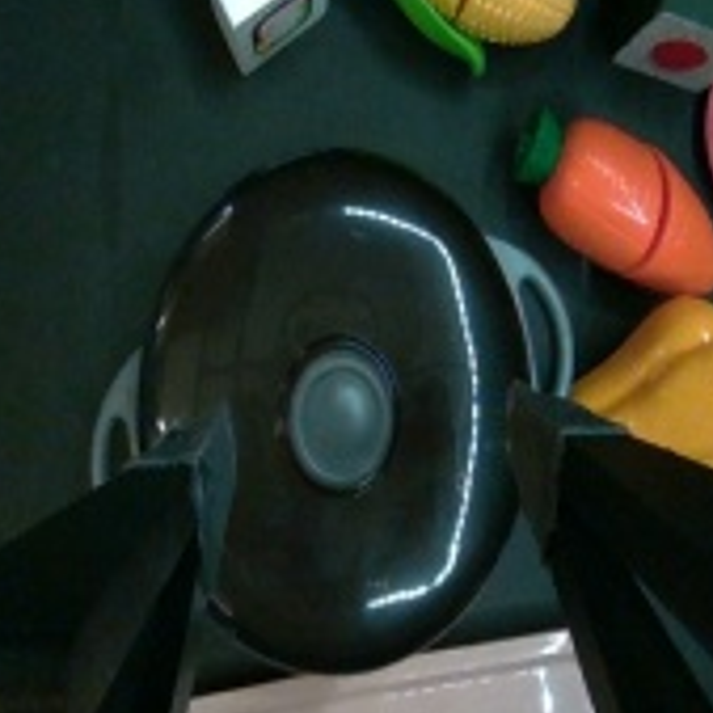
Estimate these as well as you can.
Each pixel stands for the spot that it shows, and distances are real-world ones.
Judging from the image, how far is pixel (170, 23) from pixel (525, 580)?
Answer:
22.3 cm.
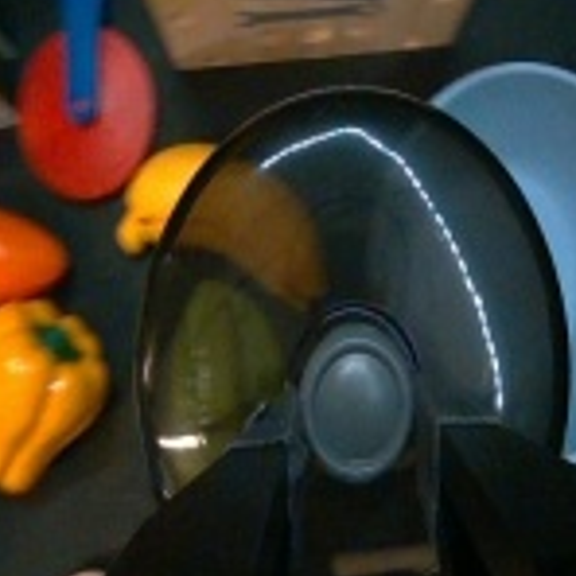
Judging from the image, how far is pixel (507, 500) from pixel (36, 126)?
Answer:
27.1 cm.
